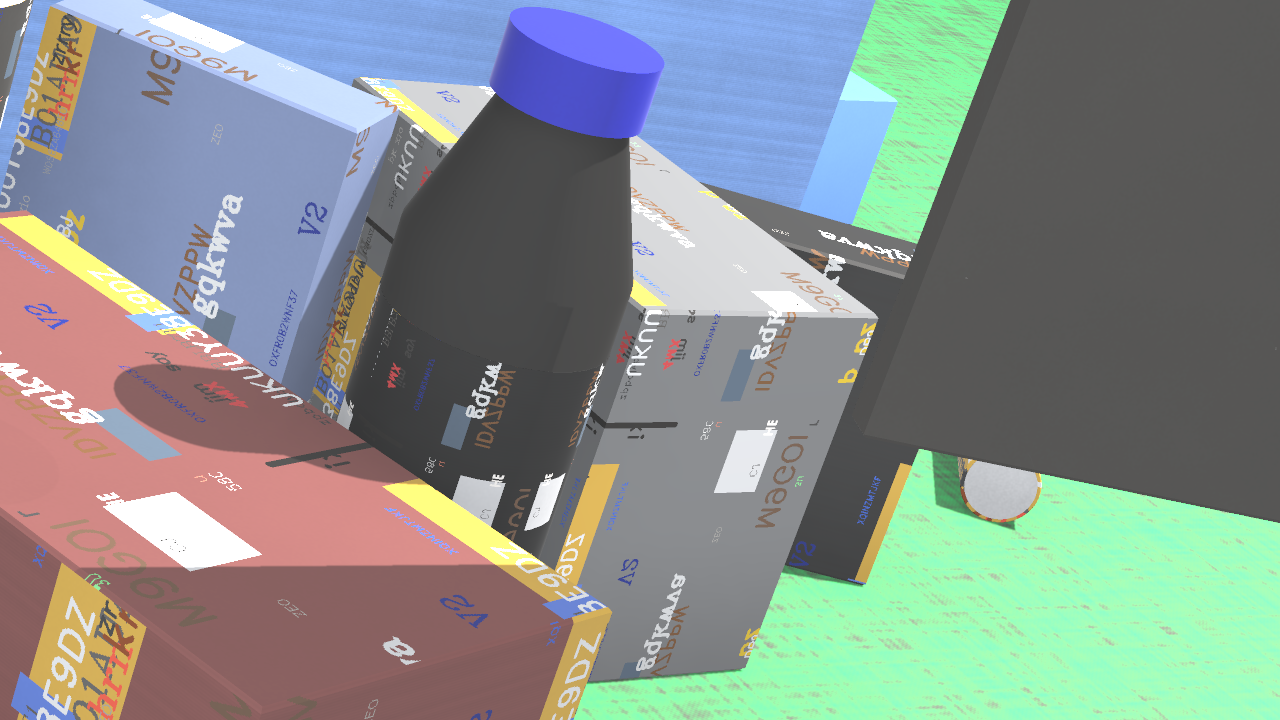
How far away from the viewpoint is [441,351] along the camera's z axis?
57.0 centimetres

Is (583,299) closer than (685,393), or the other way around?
(583,299)

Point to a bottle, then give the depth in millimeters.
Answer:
[511,278], 564 millimeters

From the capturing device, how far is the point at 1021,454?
584 mm

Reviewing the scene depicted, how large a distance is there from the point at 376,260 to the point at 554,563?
0.09 metres

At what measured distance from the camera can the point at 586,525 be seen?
2.057 ft

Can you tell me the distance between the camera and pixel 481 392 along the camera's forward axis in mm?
571

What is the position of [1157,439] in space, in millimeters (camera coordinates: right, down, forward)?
(99, 15, 590)

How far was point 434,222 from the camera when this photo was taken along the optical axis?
57.0cm

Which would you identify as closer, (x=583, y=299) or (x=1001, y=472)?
(x=583, y=299)

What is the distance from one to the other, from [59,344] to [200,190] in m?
0.09

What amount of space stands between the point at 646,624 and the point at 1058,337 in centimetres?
12.5

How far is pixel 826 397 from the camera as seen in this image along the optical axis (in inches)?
25.65

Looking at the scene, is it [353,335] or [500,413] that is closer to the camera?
[500,413]

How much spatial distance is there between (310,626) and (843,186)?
0.50m

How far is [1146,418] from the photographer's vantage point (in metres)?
0.59

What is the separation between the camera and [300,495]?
551 millimetres

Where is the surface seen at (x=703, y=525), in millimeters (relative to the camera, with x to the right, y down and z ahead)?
(13, 35, 648)
